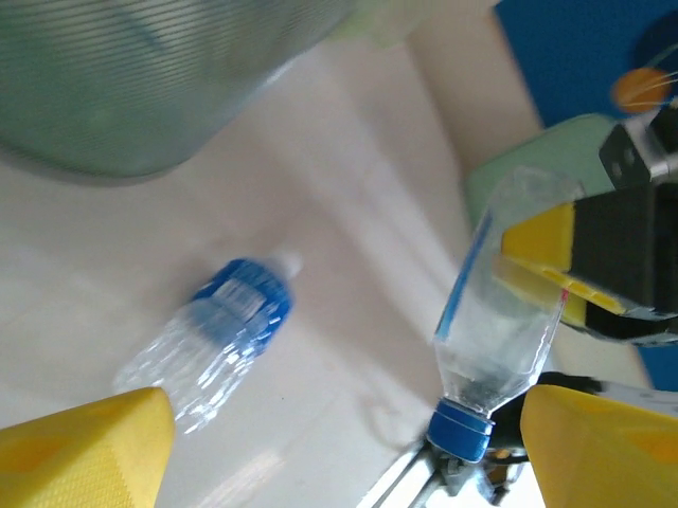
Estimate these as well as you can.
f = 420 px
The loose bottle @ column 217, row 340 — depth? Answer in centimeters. The depth is 27.4 cm.
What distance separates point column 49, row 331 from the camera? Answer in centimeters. Around 25.2 cm.
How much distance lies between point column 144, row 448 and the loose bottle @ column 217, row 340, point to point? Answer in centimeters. Approximately 19.7 cm.
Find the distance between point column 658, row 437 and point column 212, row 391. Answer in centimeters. Somewhere around 28.3 cm.
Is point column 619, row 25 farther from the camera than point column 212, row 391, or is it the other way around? Point column 619, row 25 is farther.
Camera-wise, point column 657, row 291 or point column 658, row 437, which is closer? Looks like point column 658, row 437.
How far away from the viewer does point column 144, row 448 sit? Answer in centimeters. That's 8.3 cm.
